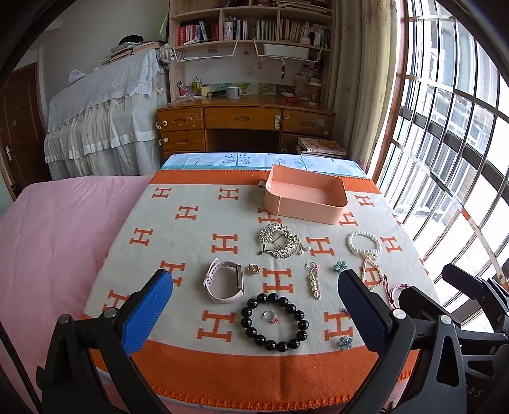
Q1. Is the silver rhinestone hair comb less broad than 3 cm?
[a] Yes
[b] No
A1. [b] No

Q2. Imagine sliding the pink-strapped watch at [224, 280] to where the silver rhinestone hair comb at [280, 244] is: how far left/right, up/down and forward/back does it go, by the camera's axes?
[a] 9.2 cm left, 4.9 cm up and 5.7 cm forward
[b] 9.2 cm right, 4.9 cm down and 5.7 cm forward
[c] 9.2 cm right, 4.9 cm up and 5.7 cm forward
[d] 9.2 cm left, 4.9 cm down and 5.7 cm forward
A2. [c] 9.2 cm right, 4.9 cm up and 5.7 cm forward

